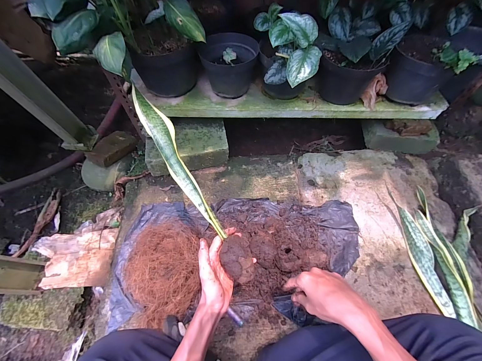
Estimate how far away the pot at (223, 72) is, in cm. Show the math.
Opposite edges: (228, 32), (228, 98)
Actual span ≈ 19.6 cm
Apparent span = 98 - 32 = 66 px
Focal length ≈ 220 px
Depth = focal length · actual span / apparent span = 220 · 19.6 / 66 = 65.3 cm
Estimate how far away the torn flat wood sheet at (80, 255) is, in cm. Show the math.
Opposite edges: (32, 249), (116, 239)
Actual span ≈ 23.2 cm
Apparent span = √((116 - 32)² + (249 - 239)²) = 85 px
Depth = focal length · actual span / apparent span = 220 · 23.2 / 85 = 60.0 cm
